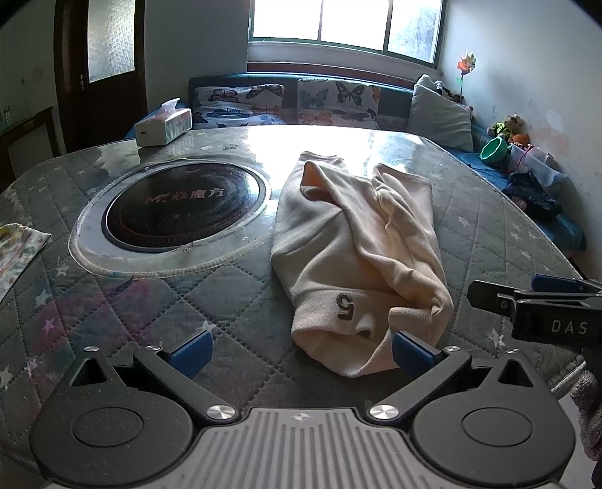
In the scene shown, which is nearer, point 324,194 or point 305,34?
point 324,194

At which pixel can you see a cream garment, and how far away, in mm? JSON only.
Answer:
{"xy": [361, 240], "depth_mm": 231}

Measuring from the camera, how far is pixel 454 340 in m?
0.202

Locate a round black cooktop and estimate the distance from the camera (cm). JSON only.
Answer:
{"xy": [181, 204], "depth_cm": 33.1}

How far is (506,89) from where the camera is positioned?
1.503 m

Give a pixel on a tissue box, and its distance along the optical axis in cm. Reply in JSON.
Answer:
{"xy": [164, 122], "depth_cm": 46.2}

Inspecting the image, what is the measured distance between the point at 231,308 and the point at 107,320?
11.1cm

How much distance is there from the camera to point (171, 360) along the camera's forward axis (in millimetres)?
95

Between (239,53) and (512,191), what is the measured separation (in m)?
2.002

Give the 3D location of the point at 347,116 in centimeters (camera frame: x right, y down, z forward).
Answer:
(32.2, -103.3, 174.2)

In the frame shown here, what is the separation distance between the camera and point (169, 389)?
0.068 metres

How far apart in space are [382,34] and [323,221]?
307.8 cm

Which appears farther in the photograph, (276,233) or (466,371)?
(276,233)

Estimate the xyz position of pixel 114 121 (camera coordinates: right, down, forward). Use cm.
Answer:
(-156.3, -118.3, 170.4)

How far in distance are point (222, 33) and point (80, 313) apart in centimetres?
211.1

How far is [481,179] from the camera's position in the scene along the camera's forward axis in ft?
1.664

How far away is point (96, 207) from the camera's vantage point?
31.9cm

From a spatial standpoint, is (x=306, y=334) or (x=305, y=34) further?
(x=305, y=34)

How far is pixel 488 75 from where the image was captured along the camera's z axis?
1646 mm

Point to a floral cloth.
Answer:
(19, 251)

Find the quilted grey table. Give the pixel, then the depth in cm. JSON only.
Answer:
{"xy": [151, 309], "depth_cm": 20.5}

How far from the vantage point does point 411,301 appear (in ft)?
0.642
